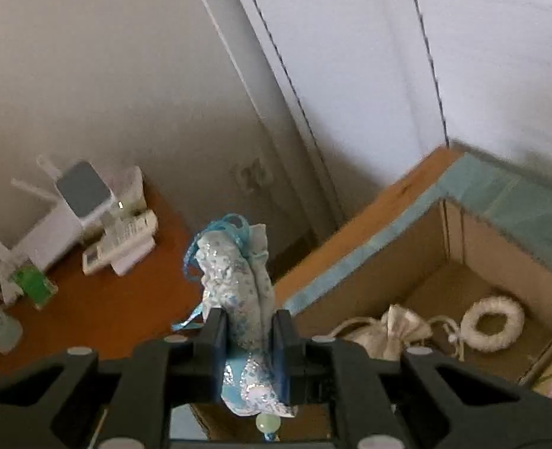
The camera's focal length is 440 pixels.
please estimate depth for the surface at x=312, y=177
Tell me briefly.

Maybe 101.2 centimetres.

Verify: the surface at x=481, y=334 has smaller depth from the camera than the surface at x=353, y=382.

No

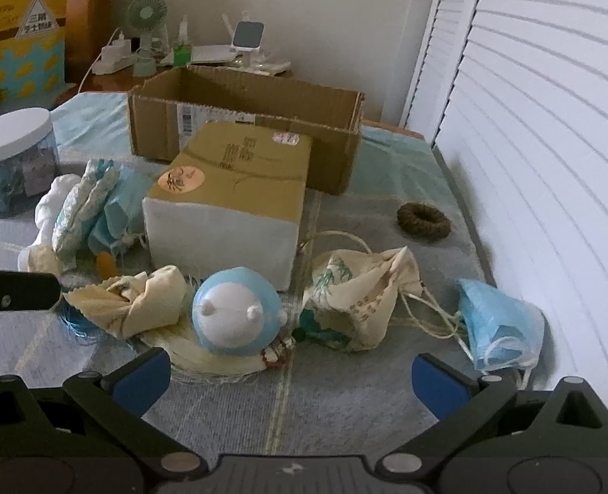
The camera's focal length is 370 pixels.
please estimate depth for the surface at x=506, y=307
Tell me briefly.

Maybe 20.7 centimetres.

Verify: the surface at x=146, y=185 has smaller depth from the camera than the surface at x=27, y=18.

Yes

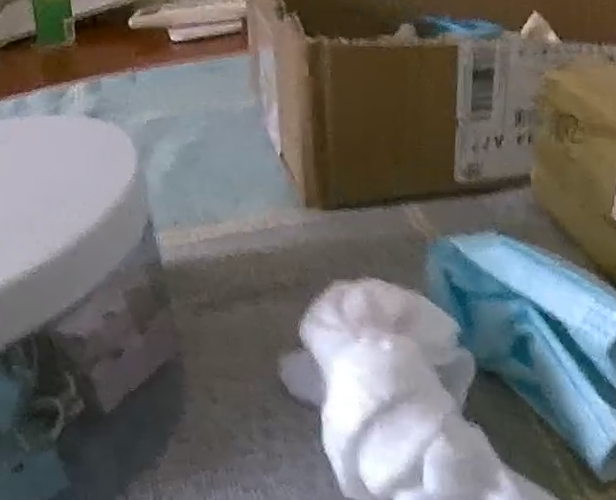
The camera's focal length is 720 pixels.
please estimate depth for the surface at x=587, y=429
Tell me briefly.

Maybe 15.0 centimetres.

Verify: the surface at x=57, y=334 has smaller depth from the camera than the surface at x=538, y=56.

Yes

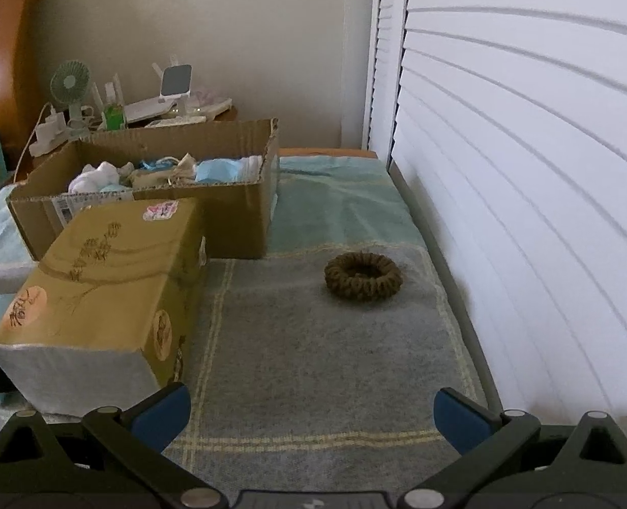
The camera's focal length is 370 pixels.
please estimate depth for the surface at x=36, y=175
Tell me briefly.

Maybe 27.4 centimetres.

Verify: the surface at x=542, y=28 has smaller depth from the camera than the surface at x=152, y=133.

Yes

